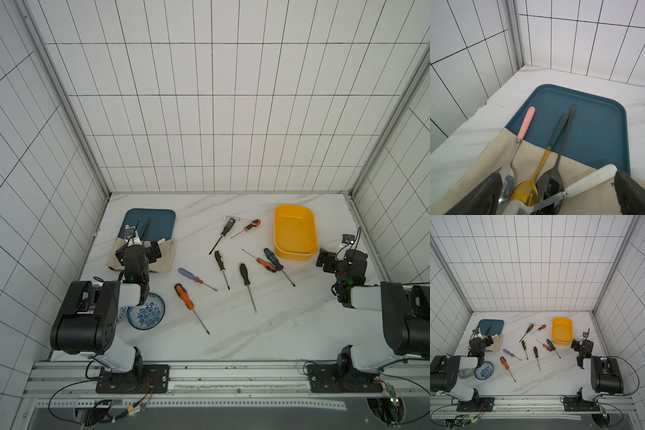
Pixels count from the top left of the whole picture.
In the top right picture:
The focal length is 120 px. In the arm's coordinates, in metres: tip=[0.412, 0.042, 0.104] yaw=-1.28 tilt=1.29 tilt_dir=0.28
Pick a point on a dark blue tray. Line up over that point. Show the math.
Dark blue tray: pixel (590, 121)
Going straight down, the gripper lands at: (549, 201)
Offset right in the picture ≈ 0.093 m
Offset up in the picture ≈ 0.149 m
Picture right, in the arm's axes = (cos(yaw), sin(yaw)) = (cos(-1.28), sin(-1.28)) = (0.287, -0.958)
Picture up, in the arm's axes = (-sin(yaw), cos(yaw)) = (0.958, 0.287)
Move = offset right × picture right + offset up × picture up = 0.093 × (0.287, -0.958) + 0.149 × (0.958, 0.287) = (0.169, -0.046) m
Target = tip + move = (0.412, 0.042) + (0.169, -0.046) = (0.581, -0.004) m
Distance to move = √(0.169² + (-0.046)²) = 0.175 m
Lined up before moving (within 0.02 m)? 0.175 ≥ 0.02, so no
